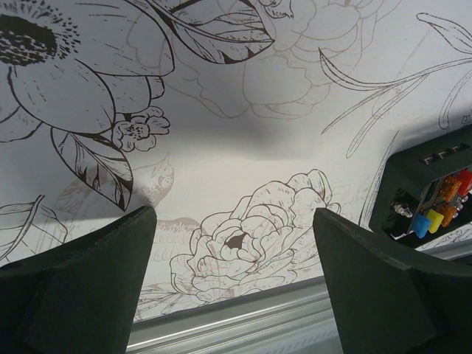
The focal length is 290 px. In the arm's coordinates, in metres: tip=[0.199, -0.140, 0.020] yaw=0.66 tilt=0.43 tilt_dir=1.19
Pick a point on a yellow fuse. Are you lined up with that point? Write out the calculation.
Yellow fuse: at (433, 215)
Going straight down, the gripper lands at: (213, 192)
Offset right in the picture: about 0.165 m
Offset up in the picture: about -0.053 m
Picture right, in the arm's axes = (cos(yaw), sin(yaw)) = (cos(0.66), sin(0.66)) = (0.790, 0.613)
Picture up, in the arm's axes = (-sin(yaw), cos(yaw)) = (-0.613, 0.790)
Move = offset right * picture right + offset up * picture up = 0.165 * (0.790, 0.613) + (-0.053) * (-0.613, 0.790) = (0.163, 0.059) m
Target = tip + move = (0.199, -0.140) + (0.163, 0.059) = (0.362, -0.081) m
Distance to move = sqrt(0.163^2 + 0.059^2) = 0.173 m
Lined up (within 0.02 m)? 0.173 >= 0.02, so no
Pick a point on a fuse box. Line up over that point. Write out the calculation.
Fuse box: at (423, 202)
Going straight down, the gripper lands at: (213, 192)
Offset right in the picture: about 0.150 m
Offset up in the picture: about -0.037 m
Picture right, in the arm's axes = (cos(yaw), sin(yaw)) = (cos(0.66), sin(0.66)) = (0.790, 0.613)
Picture up, in the arm's axes = (-sin(yaw), cos(yaw)) = (-0.613, 0.790)
Move = offset right * picture right + offset up * picture up = 0.150 * (0.790, 0.613) + (-0.037) * (-0.613, 0.790) = (0.141, 0.063) m
Target = tip + move = (0.199, -0.140) + (0.141, 0.063) = (0.340, -0.077) m
Distance to move = sqrt(0.141^2 + 0.063^2) = 0.154 m
Already lined up (within 0.02 m)? 0.154 >= 0.02, so no
